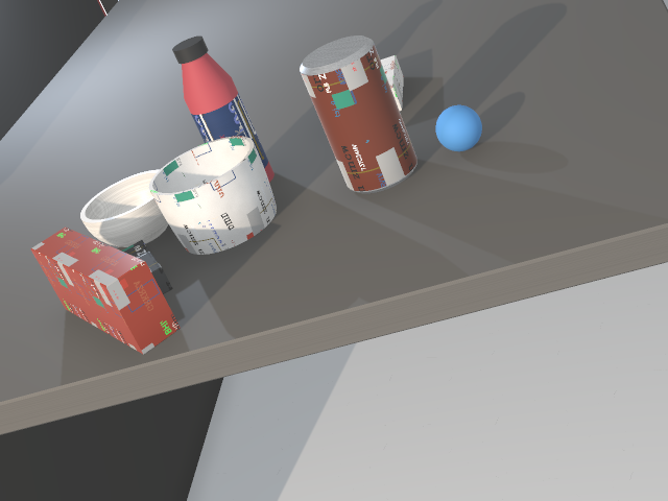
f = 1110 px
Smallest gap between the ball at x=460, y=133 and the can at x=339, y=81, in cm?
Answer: 2.3 cm
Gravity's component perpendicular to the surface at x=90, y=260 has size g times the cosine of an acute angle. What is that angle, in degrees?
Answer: 0 deg
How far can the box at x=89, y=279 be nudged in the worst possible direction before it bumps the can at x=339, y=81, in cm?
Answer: 19.9 cm
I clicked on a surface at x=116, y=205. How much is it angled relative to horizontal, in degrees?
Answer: 73 deg
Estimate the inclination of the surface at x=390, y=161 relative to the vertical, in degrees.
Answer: 0 deg
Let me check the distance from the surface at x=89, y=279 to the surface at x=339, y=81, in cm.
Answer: 25.5 cm
